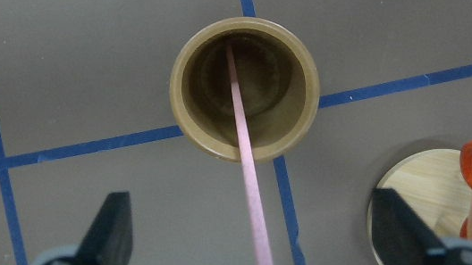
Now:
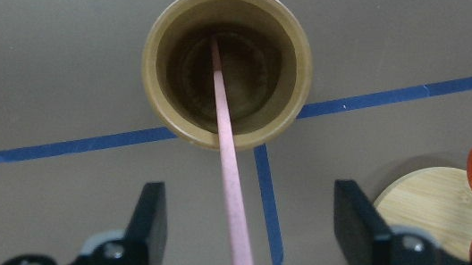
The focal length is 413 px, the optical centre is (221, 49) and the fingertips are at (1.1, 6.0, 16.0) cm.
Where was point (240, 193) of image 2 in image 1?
[260, 205]
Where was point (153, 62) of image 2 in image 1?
[179, 89]
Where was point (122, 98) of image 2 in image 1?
[146, 99]
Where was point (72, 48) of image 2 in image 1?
[98, 56]
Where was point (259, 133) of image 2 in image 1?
[276, 146]
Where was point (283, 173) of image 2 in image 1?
[297, 160]
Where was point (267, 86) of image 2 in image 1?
[279, 84]
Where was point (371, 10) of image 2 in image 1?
[375, 6]
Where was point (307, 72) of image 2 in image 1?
[316, 93]
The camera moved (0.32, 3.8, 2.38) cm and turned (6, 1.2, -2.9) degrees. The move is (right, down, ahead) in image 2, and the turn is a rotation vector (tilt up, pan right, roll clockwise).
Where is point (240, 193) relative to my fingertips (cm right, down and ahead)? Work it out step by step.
In image 1: (260, 205)
Lens distortion: small
With the camera's turn undone = (260, 205) rotated by (-6, -1.2, 2.9) degrees = (243, 258)
Disparity in y = 258 − 193 = 65 px
Pixels from centre = 258 − 49 = 209 px
Depth = (focal length × move down − pixels from centre × move ahead) ÷ disparity = (413 × 3.8 − 209 × 2.38) ÷ 65 = (1569.4 − 497.42) ÷ 65 = 1071.98 ÷ 65 = 16.5 cm
Right of the camera = (x − centre x) × depth ÷ focal length = (240 − 221) × 16.5 ÷ 413 = 0.8 cm
Down from the camera = (y − centre y) × depth ÷ focal length = (193 − 49) × 16.5 ÷ 413 = 5.8 cm
Offset = (right, down, depth) − fingertips = (0.8, 5.8, 16.5) − (1.1, 6.0, 16.0) = (-0.3, -0.2, 0.5) cm
Between the fingers? maybe
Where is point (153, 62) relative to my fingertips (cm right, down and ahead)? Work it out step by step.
In image 1: (179, 89)
Lens distortion: small
With the camera's turn undone = (179, 89) rotated by (-6, -1.2, 2.9) degrees = (166, 131)
Disparity in y = 131 − 62 = 69 px
Pixels from centre = 131 − 49 = 82 px
Depth = (focal length × move down − pixels from centre × move ahead) ÷ disparity = (413 × 3.8 − 82 × 2.38) ÷ 69 = (1569.4 − 195.16) ÷ 69 = 1374.24 ÷ 69 = 19.9 cm
Right of the camera = (x − centre x) × depth ÷ focal length = (153 − 221) × 19.9 ÷ 413 = -3.3 cm
Down from the camera = (y − centre y) × depth ÷ focal length = (62 − 49) × 19.9 ÷ 413 = 0.6 cm
Offset = (right, down, depth) − fingertips = (-3.3, 0.6, 19.9) − (1.1, 6.0, 16.0) = (-4.4, -5.4, 3.9) cm
Between the fingers? no
